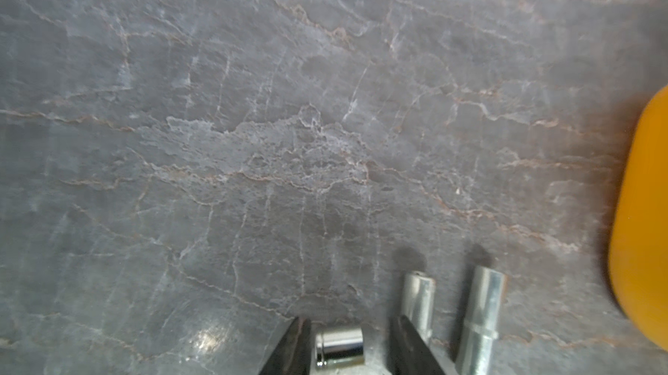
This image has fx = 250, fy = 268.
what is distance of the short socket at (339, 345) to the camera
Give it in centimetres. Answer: Seen from the camera, the short socket at (339, 345) lies at a depth of 10.8 centimetres.
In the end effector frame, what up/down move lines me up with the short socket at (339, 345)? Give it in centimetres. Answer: The up/down offset of the short socket at (339, 345) from the tool axis, in the gripper's own frame, is 1.9 centimetres down.
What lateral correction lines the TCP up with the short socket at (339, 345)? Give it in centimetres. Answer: Measured sideways from the fingers, the position of the short socket at (339, 345) is 0.4 centimetres to the left.
